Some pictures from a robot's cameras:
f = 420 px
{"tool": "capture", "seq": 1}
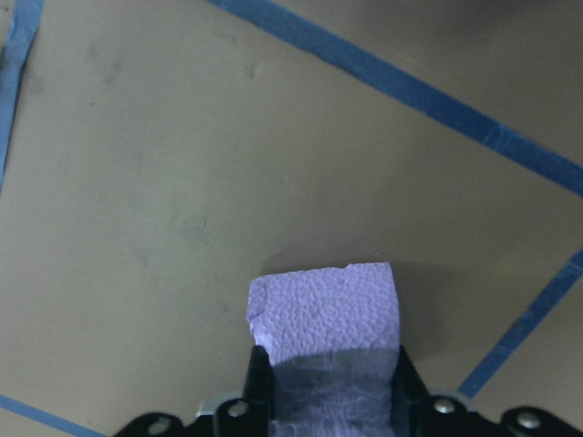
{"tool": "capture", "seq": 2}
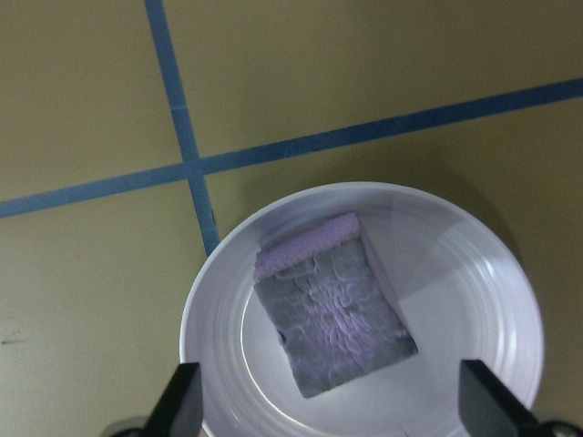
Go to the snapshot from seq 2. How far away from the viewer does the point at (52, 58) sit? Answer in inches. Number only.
9.2
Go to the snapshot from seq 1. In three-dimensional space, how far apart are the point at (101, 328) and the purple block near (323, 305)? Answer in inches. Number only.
4.6
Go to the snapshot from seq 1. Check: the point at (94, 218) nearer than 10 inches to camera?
yes
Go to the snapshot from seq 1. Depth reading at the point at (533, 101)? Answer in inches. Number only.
6.1
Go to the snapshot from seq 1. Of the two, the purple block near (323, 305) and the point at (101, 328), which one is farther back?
point at (101, 328)
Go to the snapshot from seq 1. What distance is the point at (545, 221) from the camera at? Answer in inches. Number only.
6.8
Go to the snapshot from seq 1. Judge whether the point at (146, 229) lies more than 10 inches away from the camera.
no
